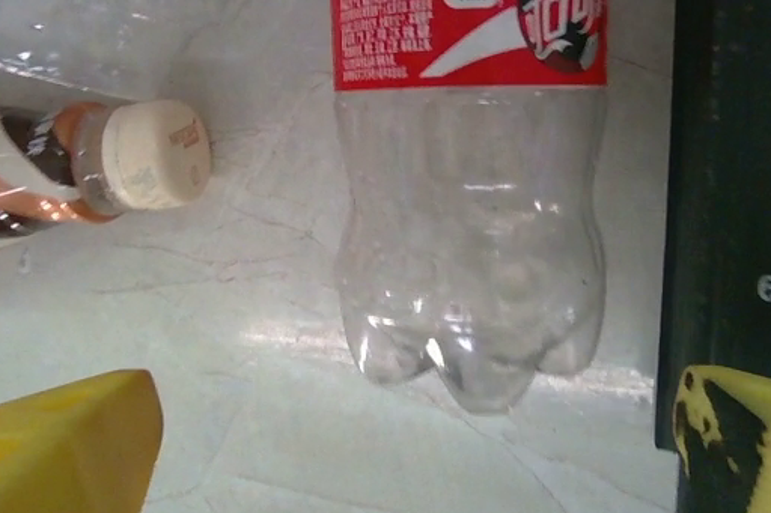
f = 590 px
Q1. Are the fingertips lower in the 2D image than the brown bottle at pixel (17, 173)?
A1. Yes.

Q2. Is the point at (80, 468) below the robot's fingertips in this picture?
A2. Yes.

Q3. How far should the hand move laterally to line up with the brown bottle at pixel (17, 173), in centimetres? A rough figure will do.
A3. Around 11 cm to the left.

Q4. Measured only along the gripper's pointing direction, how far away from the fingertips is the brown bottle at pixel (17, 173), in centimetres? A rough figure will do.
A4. 8 cm in the pointing direction.

